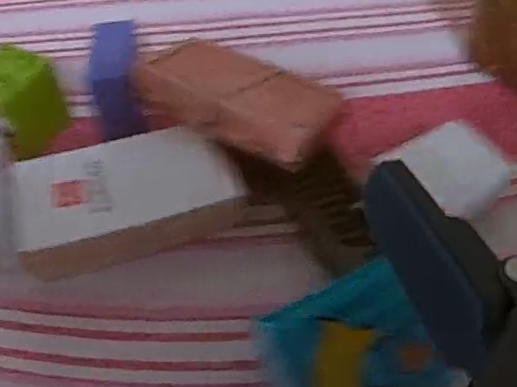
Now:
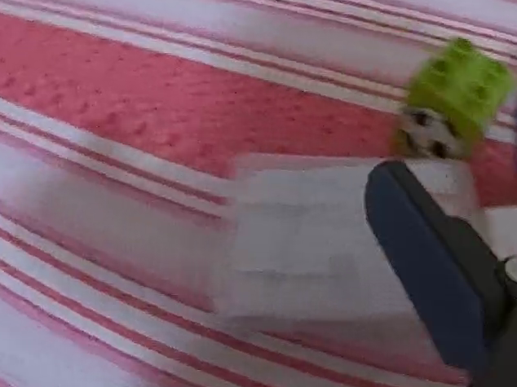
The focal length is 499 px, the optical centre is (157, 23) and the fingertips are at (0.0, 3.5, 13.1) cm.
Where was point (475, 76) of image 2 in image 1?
[6, 68]
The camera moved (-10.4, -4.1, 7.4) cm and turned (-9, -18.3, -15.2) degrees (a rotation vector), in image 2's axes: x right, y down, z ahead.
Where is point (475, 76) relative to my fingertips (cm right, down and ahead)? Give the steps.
Same point in image 1: (6, 68)
Lens distortion: too large to triangulate
Depth: about 14.6 cm
Right of the camera: about 10.9 cm
Down from the camera: about 1.8 cm
From the fingertips = (right, down, depth) - fingertips = (10.9, 1.8, 14.6) - (0.0, 3.5, 13.1) = (10.9, -1.7, 1.5) cm
Between the fingers? no
